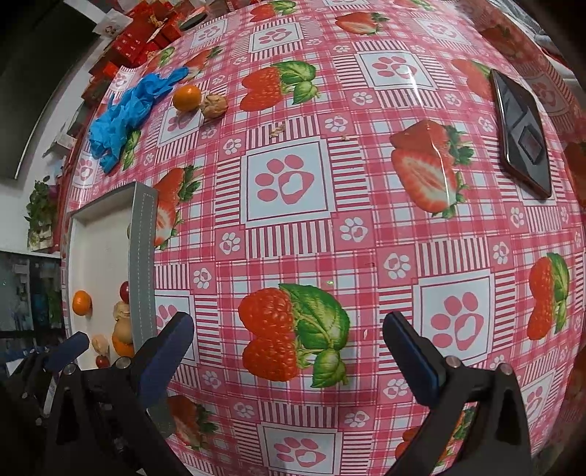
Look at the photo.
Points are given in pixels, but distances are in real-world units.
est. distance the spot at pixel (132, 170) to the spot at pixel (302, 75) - 0.244 m.
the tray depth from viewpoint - 0.190 m.
